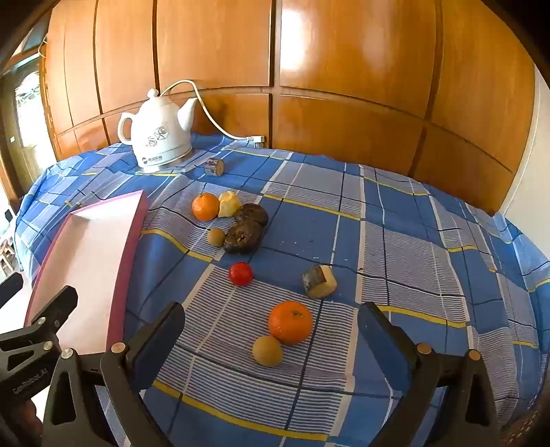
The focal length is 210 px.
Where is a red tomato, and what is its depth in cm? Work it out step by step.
Pixel: (240, 274)
Edge pixels: (228, 274), (253, 274)
Size in pixels = 253 − 228 = 25 px
Real size ≈ 2.7 cm
Distance from the camera = focal length × real size / size in pixels = 210 × 2.7 / 25 = 22.7 cm
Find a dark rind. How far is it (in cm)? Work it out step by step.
Pixel: (319, 281)
Edge pixels: (303, 288), (333, 276)
Size in pixels = √((333 − 303)² + (288 − 276)²) = 32 px
Real size ≈ 3.3 cm
Distance from the camera = focal length × real size / size in pixels = 210 × 3.3 / 32 = 21.7 cm
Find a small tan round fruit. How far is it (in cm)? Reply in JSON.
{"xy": [267, 350], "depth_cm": 15.6}
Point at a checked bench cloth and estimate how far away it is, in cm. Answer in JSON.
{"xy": [412, 240], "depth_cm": 28.5}
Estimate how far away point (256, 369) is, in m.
0.157
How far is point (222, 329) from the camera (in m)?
0.186
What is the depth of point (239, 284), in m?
0.216
